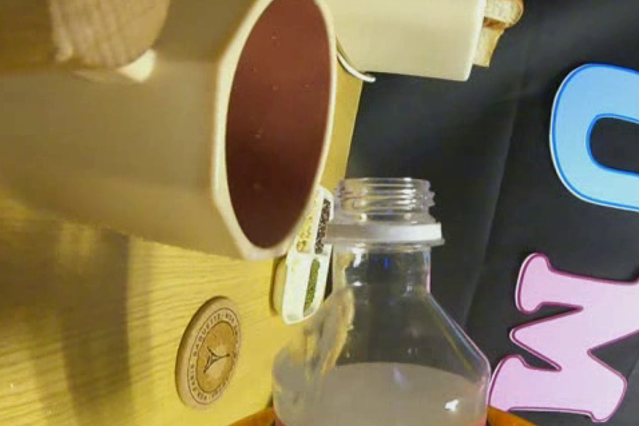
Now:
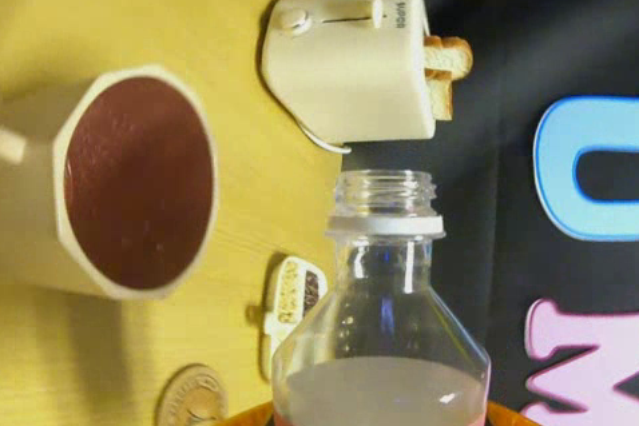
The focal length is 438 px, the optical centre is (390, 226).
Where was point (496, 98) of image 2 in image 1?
[526, 50]
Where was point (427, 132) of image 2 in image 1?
[463, 75]
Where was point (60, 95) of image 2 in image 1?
out of view
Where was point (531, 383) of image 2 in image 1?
[513, 335]
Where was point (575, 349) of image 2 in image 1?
[560, 307]
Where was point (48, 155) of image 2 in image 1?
[208, 71]
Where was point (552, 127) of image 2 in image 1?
[575, 88]
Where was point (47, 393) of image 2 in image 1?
[76, 339]
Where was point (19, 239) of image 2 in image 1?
[125, 177]
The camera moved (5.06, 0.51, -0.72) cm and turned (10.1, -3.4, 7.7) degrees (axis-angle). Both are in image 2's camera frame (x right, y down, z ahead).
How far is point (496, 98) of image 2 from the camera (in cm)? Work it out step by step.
Same point in image 1: (526, 50)
Lens distortion: too large to triangulate
Estimated depth ≈ 76.5 cm
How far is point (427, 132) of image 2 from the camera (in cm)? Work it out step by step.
Same point in image 1: (463, 75)
Lens distortion: too large to triangulate
Estimated depth ≈ 52.6 cm
